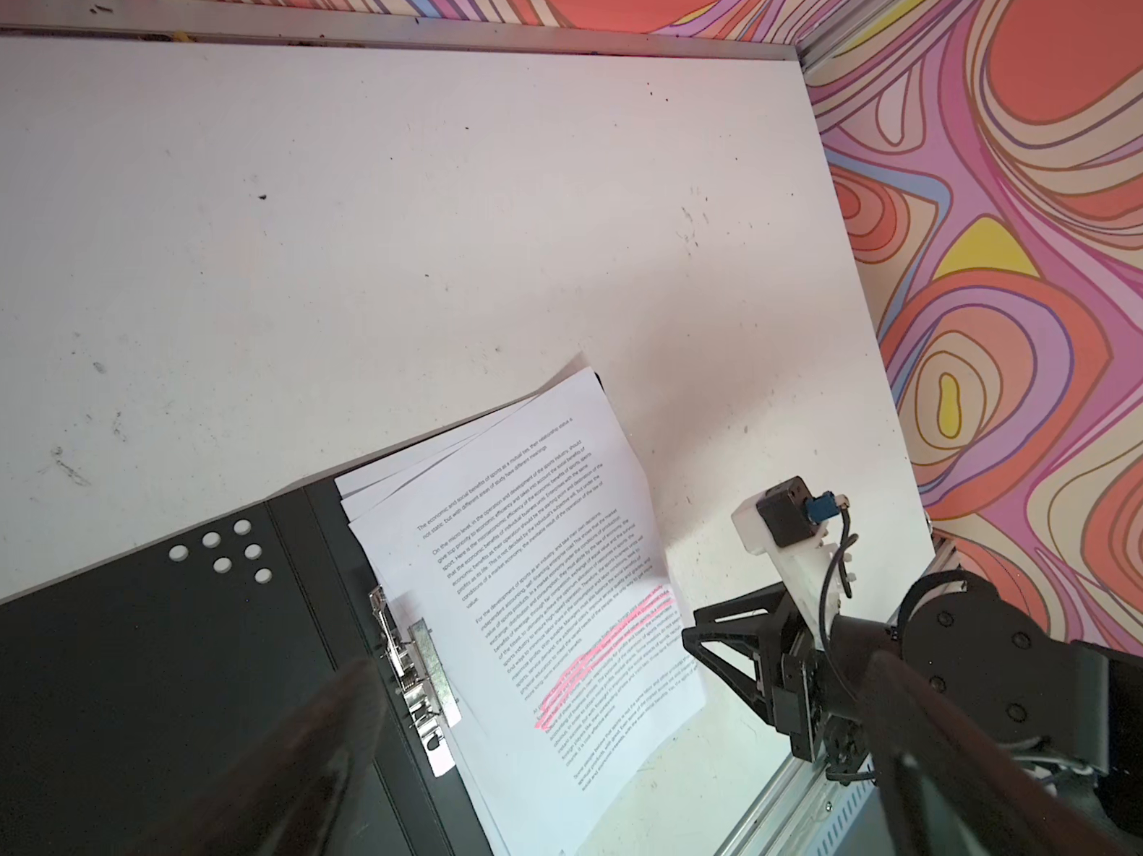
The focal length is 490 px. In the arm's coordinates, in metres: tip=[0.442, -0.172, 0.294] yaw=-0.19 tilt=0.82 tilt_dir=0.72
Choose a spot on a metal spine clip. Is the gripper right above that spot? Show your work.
Metal spine clip: pixel (414, 662)
Spot straight below the gripper: (379, 555)
Gap right in the picture ≈ 0.025 m
Gap up in the picture ≈ -0.066 m
Picture right, in the arm's axes = (cos(yaw), sin(yaw)) = (cos(-0.19), sin(-0.19)) = (0.982, -0.189)
Picture up, in the arm's axes = (-sin(yaw), cos(yaw)) = (0.189, 0.982)
Move = gap right × picture right + gap up × picture up = 0.025 × (0.982, -0.189) + (-0.066) × (0.189, 0.982) = (0.012, -0.070) m
New position = tip + move = (0.442, -0.172) + (0.012, -0.070) = (0.454, -0.242) m
Distance to move = √(0.012² + (-0.070)²) = 0.071 m
Lined up (within 0.02 m)? 0.071 ≥ 0.02, so no
